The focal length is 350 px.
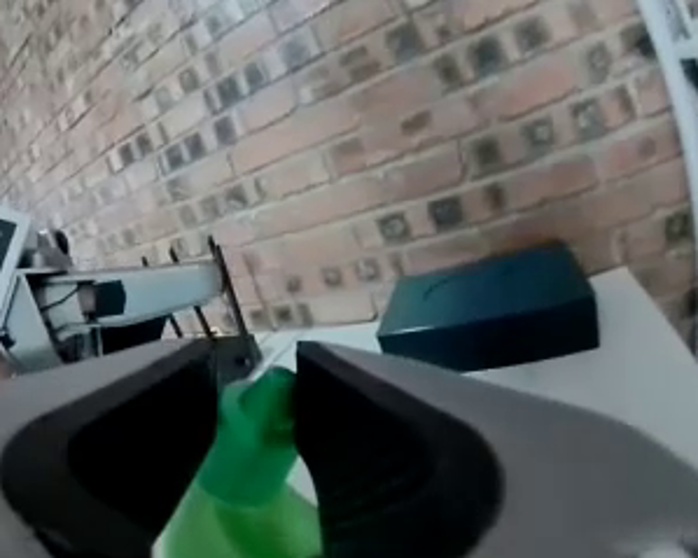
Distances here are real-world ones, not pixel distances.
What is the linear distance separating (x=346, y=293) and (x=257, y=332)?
0.220m

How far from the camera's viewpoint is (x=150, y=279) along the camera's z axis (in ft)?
0.587

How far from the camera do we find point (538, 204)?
460 millimetres

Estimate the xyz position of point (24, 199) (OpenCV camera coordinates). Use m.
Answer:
(-1.095, -0.201, 0.872)

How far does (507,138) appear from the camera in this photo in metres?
0.434

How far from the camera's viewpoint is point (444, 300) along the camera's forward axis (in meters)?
0.457

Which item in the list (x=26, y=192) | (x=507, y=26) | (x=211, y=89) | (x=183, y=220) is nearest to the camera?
(x=507, y=26)

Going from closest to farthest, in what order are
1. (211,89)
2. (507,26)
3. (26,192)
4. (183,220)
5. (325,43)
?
(507,26) → (325,43) → (211,89) → (183,220) → (26,192)

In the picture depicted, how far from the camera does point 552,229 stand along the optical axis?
470mm

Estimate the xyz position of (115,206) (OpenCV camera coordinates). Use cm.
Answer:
(-54.9, -14.7, 71.0)

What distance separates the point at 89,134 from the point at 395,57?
72.9 centimetres

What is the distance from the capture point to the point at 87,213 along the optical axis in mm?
760

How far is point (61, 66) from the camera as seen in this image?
0.586 metres

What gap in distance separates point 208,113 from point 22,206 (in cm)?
96.4

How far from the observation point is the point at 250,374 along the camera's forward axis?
1.824ft

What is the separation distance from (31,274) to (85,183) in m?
0.785

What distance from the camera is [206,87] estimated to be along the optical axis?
0.512 metres

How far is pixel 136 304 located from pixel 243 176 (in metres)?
0.439

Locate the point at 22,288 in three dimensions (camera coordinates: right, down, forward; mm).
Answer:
(-177, 18, 149)

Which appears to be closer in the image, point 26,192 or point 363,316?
point 363,316

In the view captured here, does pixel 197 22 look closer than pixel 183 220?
Yes

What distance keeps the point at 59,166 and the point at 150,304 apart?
927 mm

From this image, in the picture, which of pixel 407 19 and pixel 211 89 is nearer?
pixel 407 19
